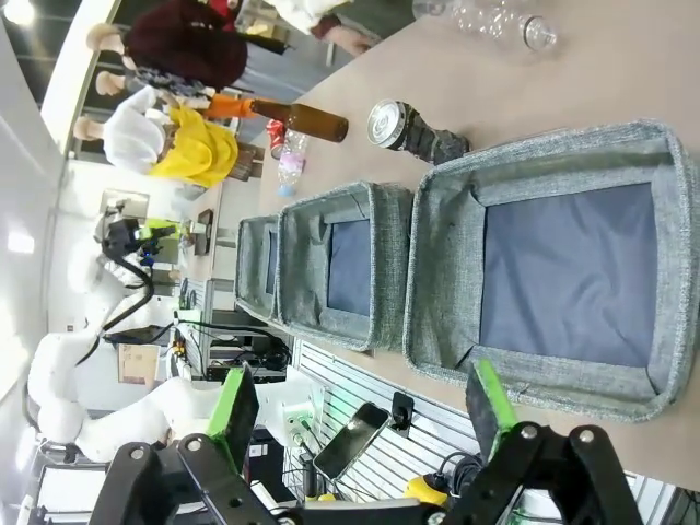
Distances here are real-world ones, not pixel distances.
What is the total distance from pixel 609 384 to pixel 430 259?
9.23 inches

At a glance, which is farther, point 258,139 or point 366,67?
point 258,139

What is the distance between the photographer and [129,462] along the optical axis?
3.29 inches

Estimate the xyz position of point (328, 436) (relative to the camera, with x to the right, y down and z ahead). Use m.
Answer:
(-0.055, 0.419, 0.957)

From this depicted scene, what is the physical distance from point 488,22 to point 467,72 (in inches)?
3.17

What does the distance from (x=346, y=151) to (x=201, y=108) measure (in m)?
1.962

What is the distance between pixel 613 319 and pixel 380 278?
0.271 m

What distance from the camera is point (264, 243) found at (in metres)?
1.010

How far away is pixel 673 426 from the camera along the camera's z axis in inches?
9.39

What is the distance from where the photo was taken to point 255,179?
8.380 ft

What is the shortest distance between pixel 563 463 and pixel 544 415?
0.315m

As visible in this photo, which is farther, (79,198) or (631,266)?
(79,198)

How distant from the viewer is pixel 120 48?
1493mm

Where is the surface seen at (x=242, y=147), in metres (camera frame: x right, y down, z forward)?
(-0.715, -0.829, 2.485)

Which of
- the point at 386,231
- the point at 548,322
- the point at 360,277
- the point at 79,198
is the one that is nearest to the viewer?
the point at 548,322

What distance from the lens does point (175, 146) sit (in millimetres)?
2139

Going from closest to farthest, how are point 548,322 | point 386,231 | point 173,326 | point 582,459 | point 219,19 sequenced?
point 582,459
point 548,322
point 386,231
point 219,19
point 173,326

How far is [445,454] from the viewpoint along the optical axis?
635 millimetres

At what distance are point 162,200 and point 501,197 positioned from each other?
5767mm

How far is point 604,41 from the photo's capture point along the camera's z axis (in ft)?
1.008

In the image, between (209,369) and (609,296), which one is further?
(209,369)

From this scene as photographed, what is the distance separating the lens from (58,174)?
416.6cm

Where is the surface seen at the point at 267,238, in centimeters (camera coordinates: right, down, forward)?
(-21.3, -8.6, 100.5)
